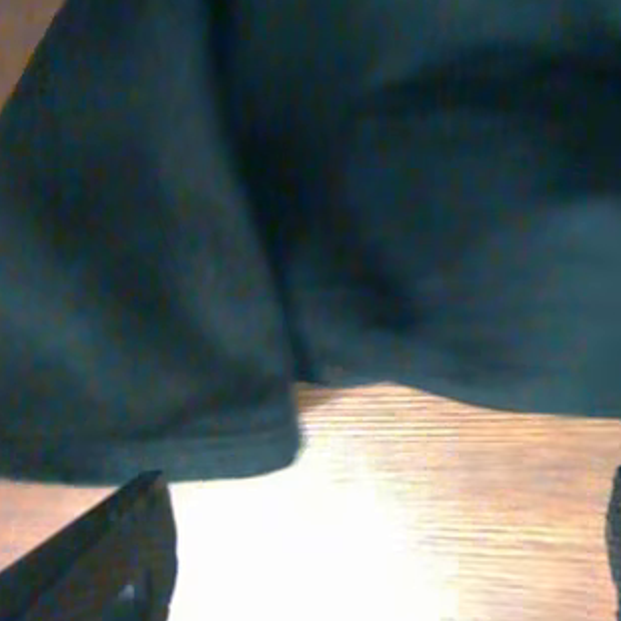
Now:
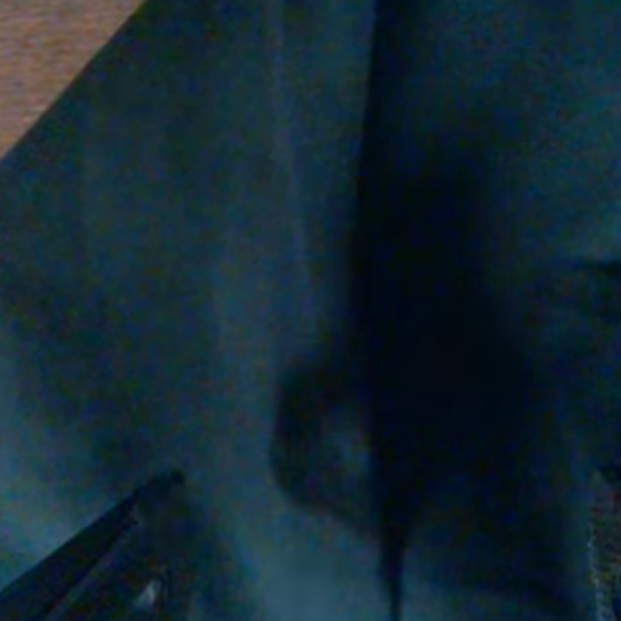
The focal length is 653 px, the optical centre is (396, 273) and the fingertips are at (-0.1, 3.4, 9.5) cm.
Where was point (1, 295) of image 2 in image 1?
[16, 194]
